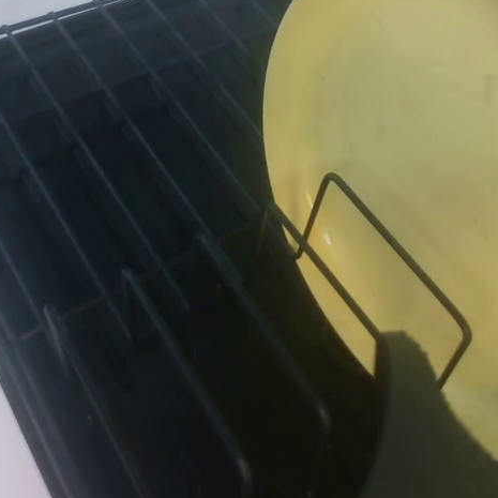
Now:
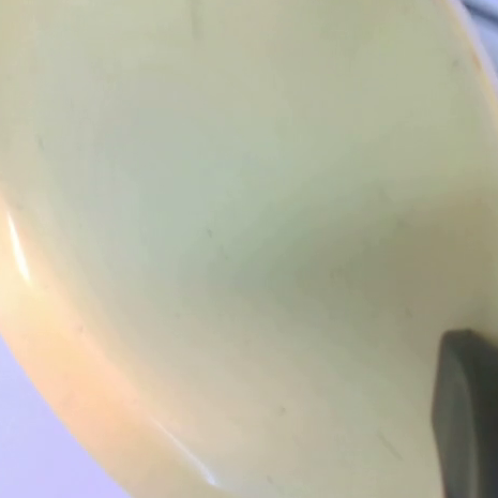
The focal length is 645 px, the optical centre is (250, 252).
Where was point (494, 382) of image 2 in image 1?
on the gripper
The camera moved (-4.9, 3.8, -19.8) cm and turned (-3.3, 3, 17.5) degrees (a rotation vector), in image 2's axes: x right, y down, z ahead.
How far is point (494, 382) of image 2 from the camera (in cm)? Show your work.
Same point in image 1: it moves with the camera, so can't triangulate
Depth by eye ≈ 9.3 cm
